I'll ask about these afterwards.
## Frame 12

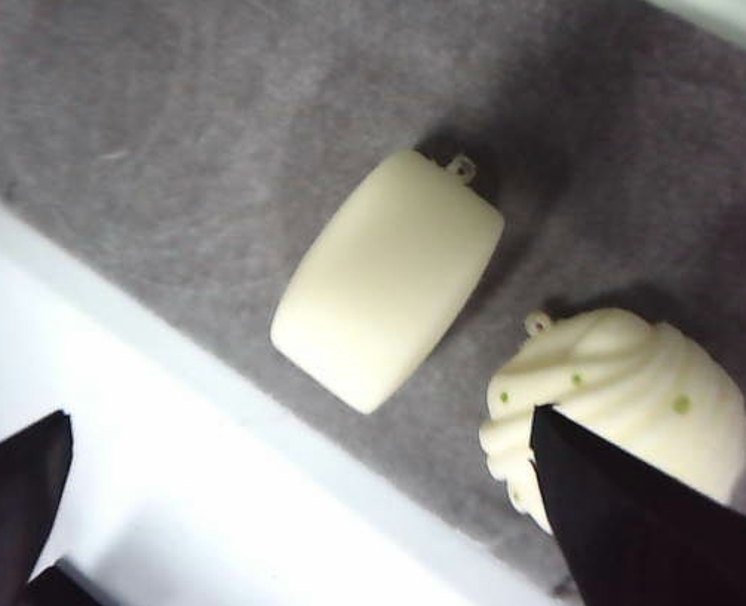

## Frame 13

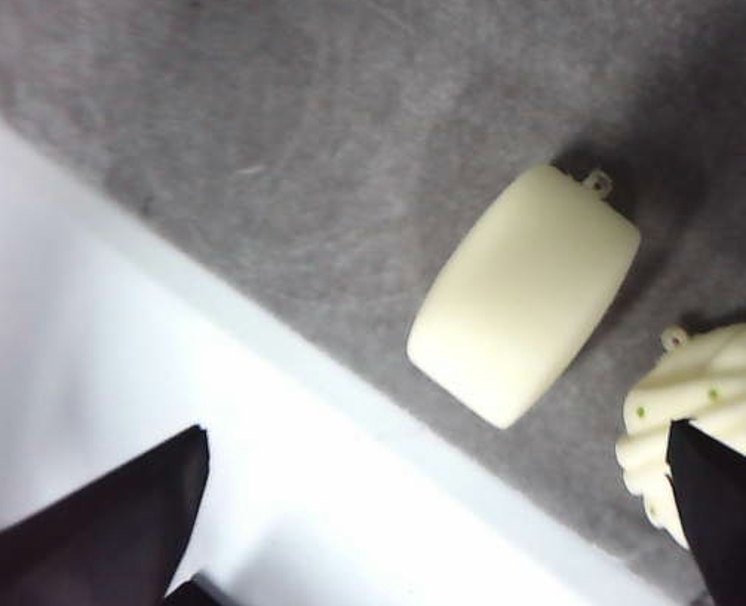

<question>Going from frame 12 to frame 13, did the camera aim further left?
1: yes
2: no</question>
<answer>1</answer>
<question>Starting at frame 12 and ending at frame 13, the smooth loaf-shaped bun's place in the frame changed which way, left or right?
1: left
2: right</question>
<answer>2</answer>
